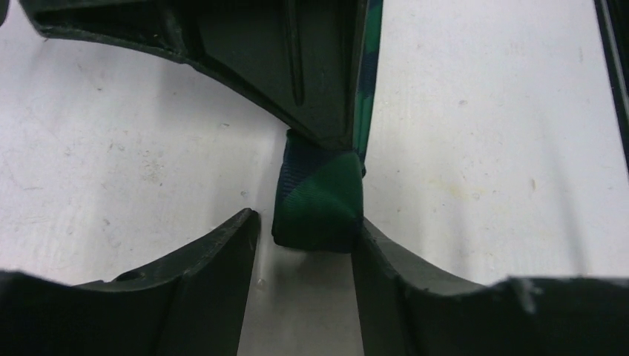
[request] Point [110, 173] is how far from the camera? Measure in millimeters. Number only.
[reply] 154
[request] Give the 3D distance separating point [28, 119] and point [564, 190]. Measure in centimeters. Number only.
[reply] 28.0
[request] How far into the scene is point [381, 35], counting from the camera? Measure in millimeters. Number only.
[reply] 189
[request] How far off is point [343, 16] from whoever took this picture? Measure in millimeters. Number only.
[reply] 110
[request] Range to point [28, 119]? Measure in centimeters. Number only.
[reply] 15.9
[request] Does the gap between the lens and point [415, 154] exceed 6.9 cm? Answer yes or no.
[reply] Yes
